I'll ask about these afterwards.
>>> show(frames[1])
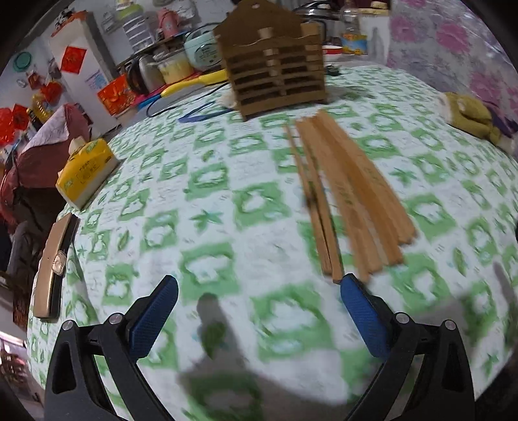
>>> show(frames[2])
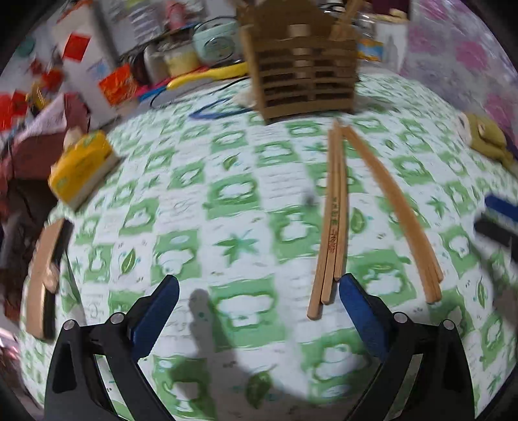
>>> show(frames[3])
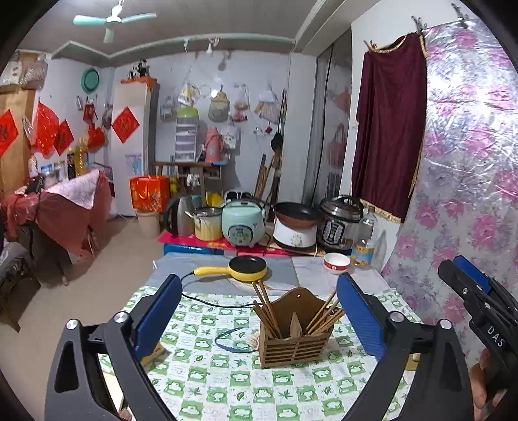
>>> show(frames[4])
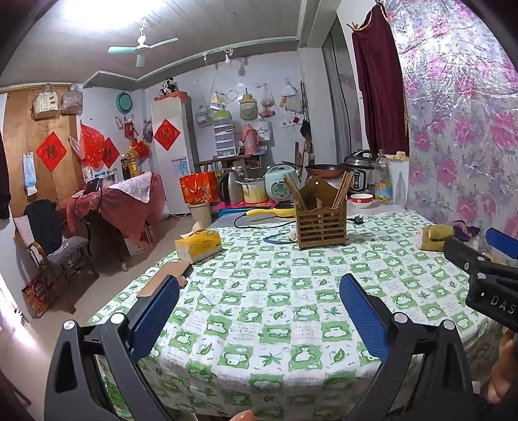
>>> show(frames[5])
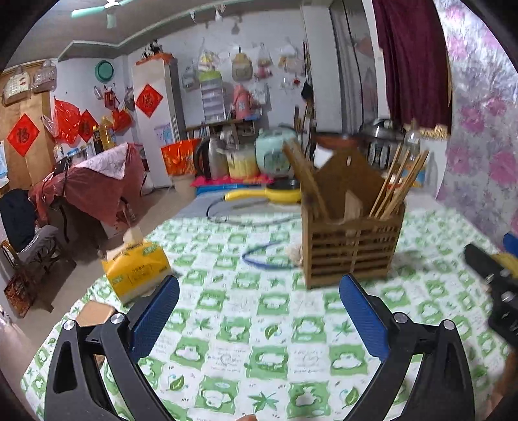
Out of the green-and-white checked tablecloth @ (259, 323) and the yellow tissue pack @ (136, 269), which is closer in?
The green-and-white checked tablecloth.

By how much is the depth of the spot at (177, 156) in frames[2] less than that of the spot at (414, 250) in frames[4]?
199 millimeters.

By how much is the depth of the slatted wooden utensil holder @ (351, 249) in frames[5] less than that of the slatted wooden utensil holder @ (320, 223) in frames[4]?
284 millimeters.

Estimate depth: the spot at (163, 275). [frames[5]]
About 319 millimeters.

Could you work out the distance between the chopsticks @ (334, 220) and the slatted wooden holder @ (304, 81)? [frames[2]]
About 185 millimeters.

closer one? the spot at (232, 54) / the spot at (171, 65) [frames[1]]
The spot at (232, 54).

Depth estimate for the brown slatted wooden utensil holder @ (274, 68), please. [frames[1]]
About 213 millimeters.

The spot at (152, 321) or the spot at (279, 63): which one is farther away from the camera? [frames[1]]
The spot at (279, 63).

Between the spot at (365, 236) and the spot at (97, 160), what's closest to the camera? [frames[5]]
The spot at (365, 236).

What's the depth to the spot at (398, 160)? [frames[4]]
About 916 millimeters.

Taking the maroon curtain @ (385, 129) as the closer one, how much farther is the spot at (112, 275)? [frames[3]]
About 419 millimeters.

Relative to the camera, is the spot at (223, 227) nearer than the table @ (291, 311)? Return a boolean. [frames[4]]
False

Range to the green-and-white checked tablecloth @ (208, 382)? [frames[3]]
About 312 millimeters.

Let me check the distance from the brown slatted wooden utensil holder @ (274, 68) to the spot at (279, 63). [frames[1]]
About 10 millimeters.

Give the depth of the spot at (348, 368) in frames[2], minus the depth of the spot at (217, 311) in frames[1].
-36 millimeters.

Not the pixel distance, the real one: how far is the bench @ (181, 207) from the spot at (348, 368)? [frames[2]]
About 177 millimeters.

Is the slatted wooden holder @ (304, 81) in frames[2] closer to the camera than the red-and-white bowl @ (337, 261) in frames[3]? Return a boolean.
True

